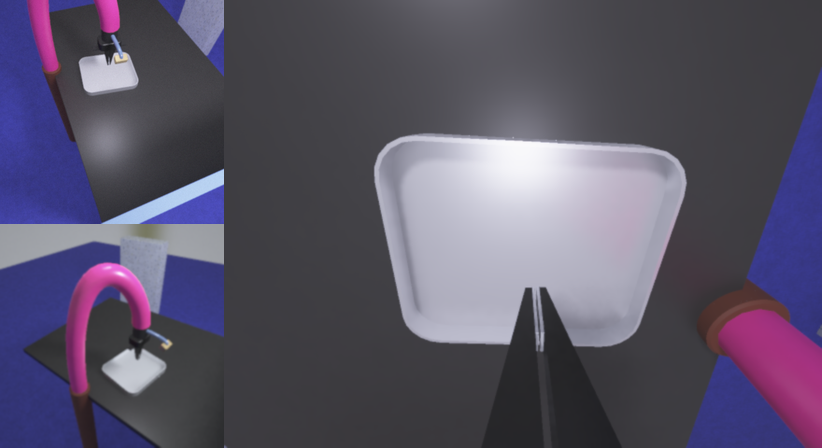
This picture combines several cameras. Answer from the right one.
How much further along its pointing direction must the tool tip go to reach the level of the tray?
About 8 cm.
